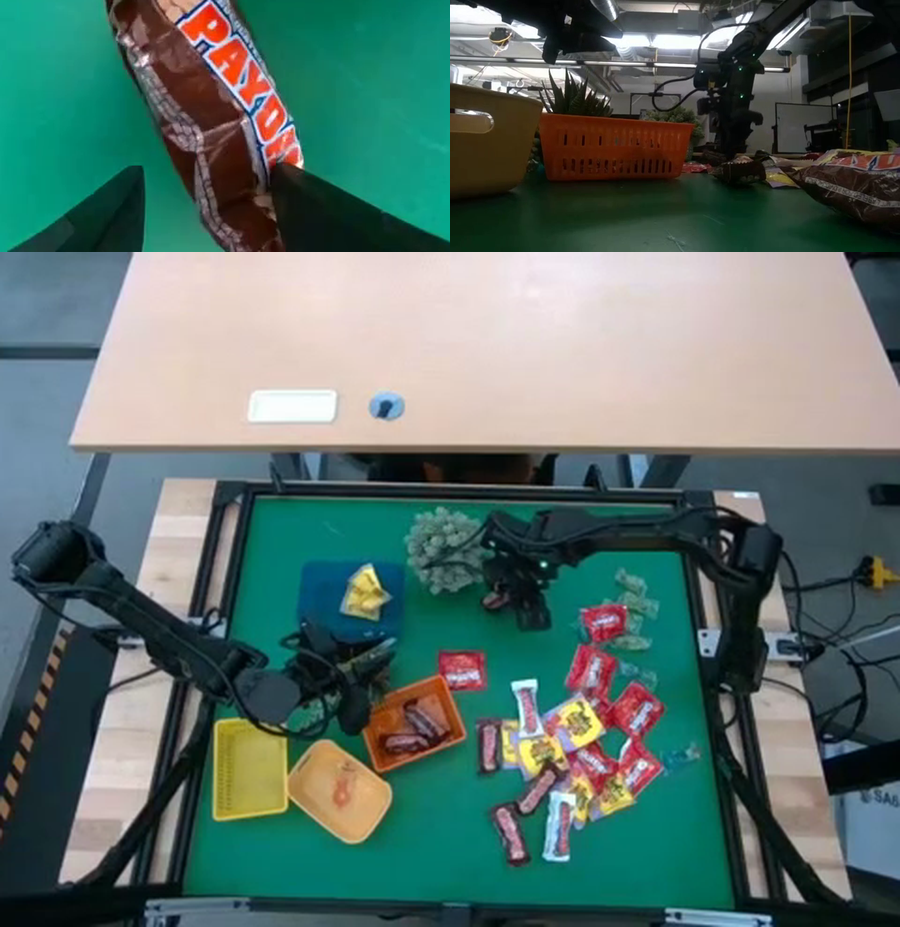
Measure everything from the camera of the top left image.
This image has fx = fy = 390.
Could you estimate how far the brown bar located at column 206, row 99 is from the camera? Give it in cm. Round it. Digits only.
9
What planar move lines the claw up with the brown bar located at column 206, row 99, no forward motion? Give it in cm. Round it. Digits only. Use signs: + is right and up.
(0, 3)
